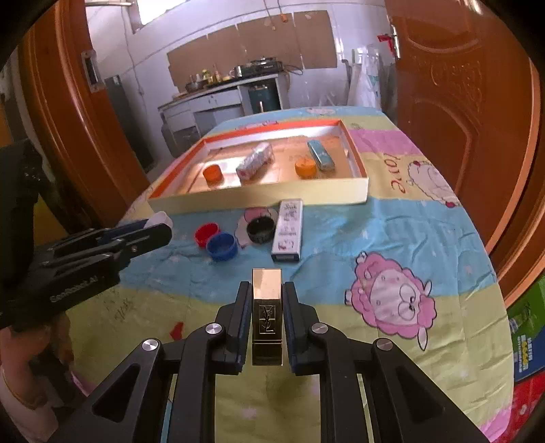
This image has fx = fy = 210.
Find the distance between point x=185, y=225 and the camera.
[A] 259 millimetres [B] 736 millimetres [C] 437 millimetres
A
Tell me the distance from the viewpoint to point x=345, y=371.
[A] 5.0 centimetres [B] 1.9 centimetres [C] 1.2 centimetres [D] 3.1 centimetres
A
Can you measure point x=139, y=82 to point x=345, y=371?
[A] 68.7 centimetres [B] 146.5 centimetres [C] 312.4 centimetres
C
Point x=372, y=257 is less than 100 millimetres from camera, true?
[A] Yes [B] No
B
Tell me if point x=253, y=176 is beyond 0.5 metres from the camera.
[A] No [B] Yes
A
